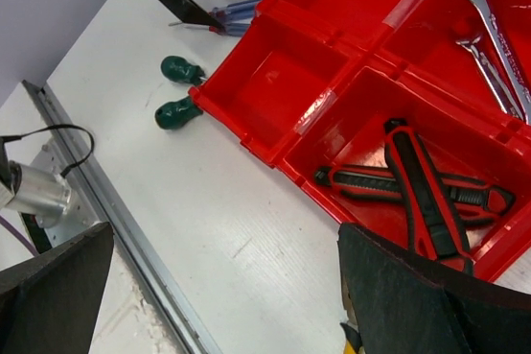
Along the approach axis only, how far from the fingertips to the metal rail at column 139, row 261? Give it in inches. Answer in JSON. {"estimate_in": 5.9}
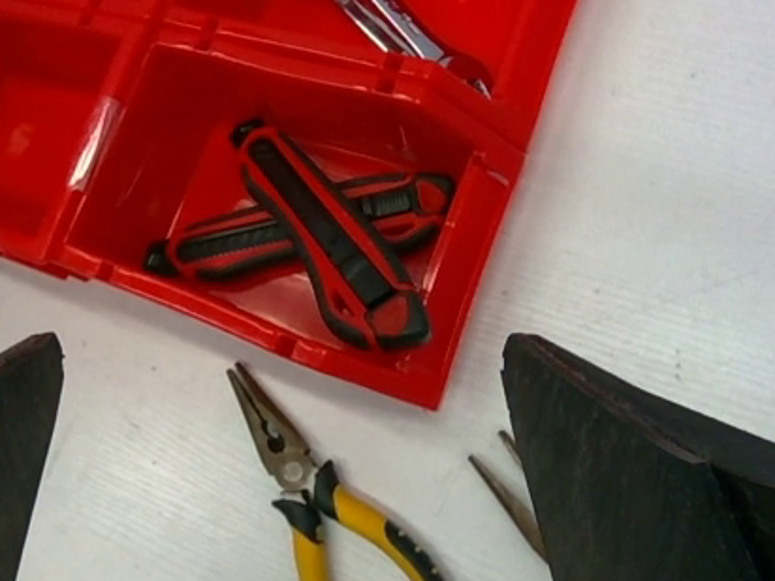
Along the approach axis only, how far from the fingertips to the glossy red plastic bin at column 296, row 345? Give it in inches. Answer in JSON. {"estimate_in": 3.1}
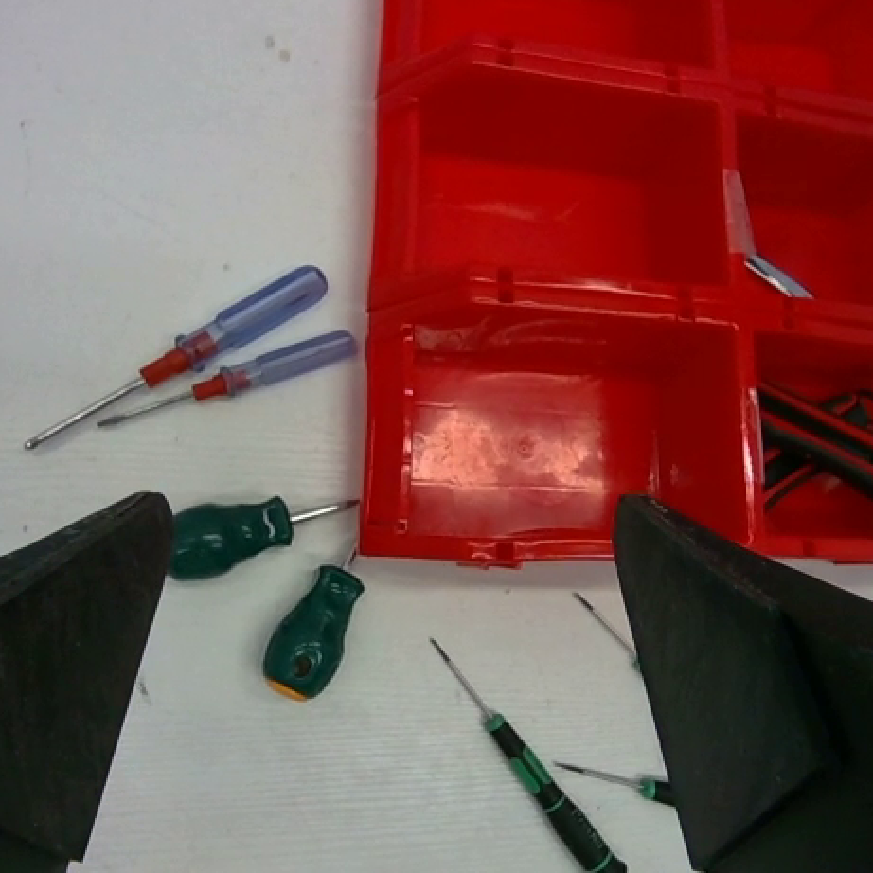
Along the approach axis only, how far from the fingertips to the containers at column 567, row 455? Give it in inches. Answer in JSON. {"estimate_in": 6.3}
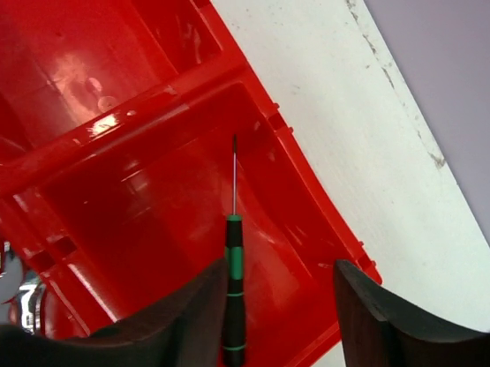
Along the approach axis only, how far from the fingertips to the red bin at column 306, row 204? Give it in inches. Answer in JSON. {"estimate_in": 2.0}
